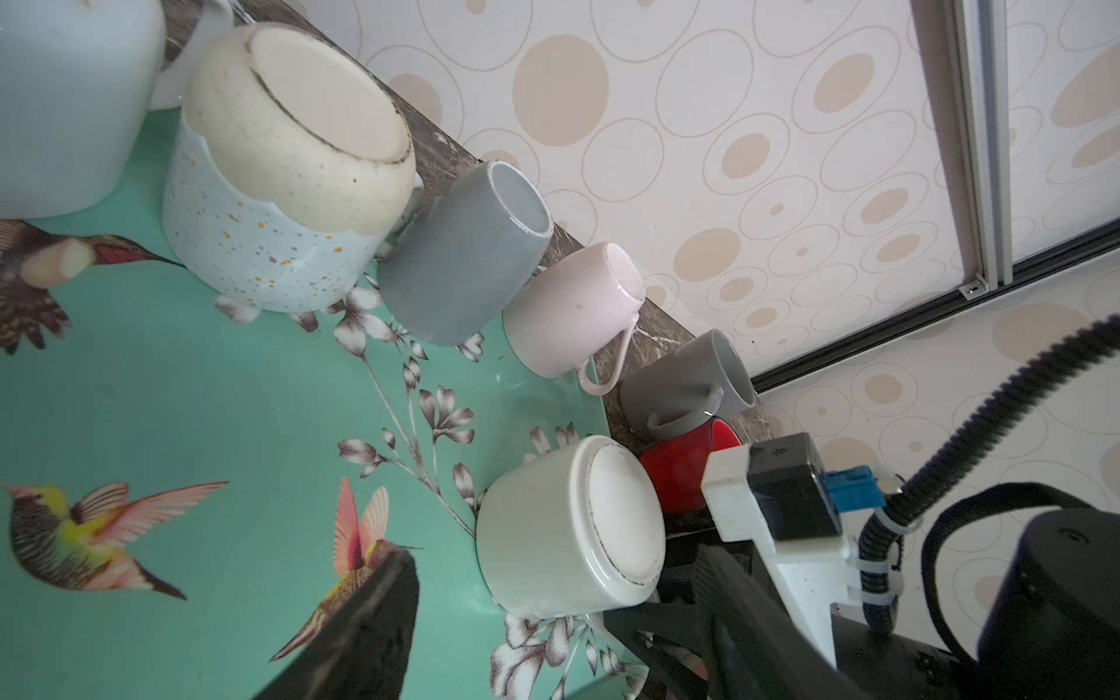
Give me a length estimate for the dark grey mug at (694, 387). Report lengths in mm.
It measures roughly 136 mm.

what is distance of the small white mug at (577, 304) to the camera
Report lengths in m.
The camera is 0.295 m from the small white mug at (577, 304).

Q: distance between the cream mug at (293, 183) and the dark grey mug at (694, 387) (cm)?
It's about 33.5 cm.

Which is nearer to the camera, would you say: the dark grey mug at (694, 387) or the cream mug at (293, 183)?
The cream mug, by the look of it.

